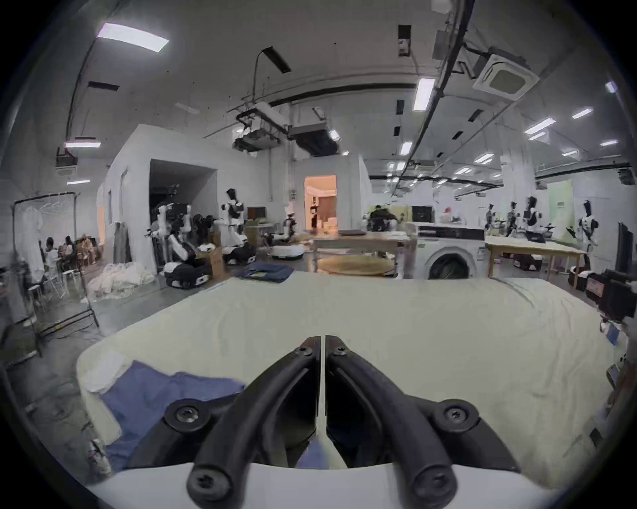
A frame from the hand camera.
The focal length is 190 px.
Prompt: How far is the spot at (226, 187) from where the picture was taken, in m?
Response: approx. 4.499 meters

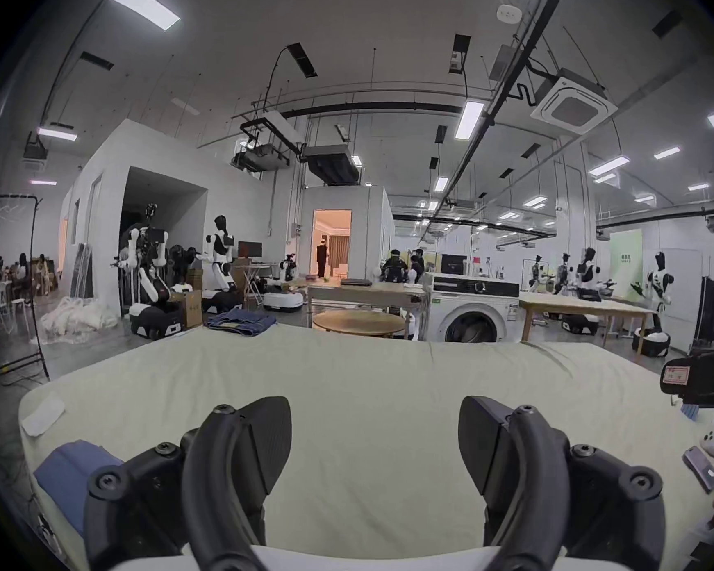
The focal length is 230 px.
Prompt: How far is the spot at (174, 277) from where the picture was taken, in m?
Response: approx. 3.487 meters

